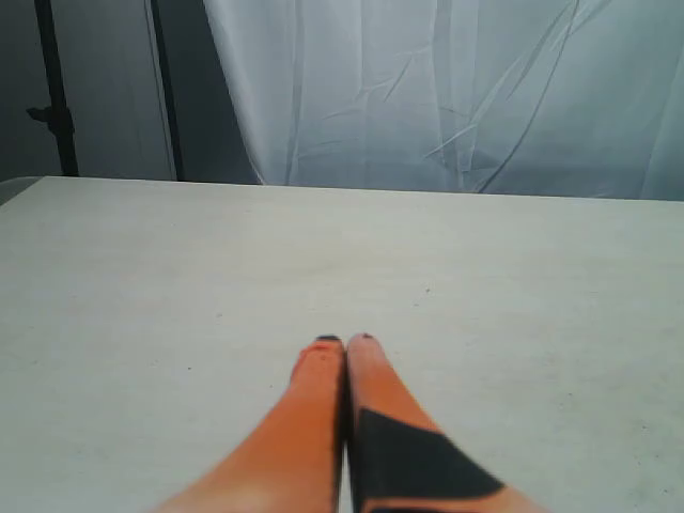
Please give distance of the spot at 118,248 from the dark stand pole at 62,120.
308 mm

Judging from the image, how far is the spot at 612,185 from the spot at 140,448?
708 mm

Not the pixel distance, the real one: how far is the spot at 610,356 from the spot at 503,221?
237 mm

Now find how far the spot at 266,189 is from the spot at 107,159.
511 mm

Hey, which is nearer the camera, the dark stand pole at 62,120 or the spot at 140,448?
the spot at 140,448

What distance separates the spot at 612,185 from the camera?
769 mm

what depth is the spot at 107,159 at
1046 mm

